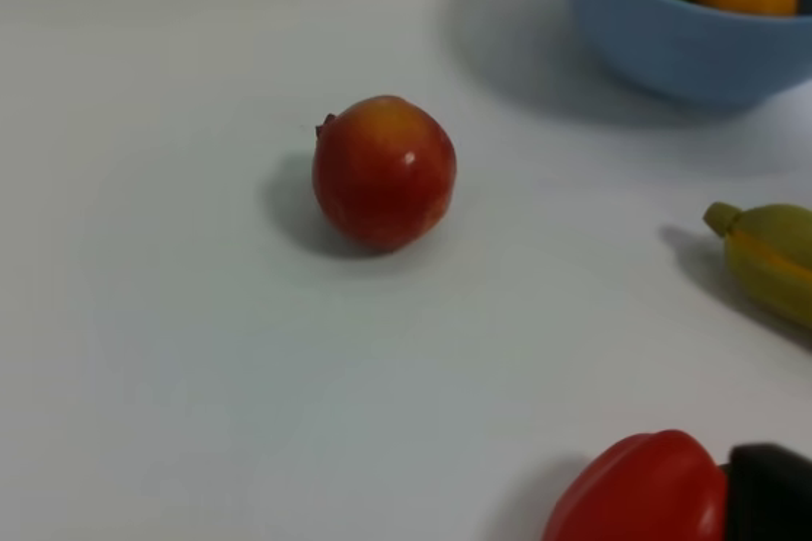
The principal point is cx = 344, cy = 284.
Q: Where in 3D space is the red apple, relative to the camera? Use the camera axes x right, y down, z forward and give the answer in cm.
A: (1.9, -6.1, 42.4)
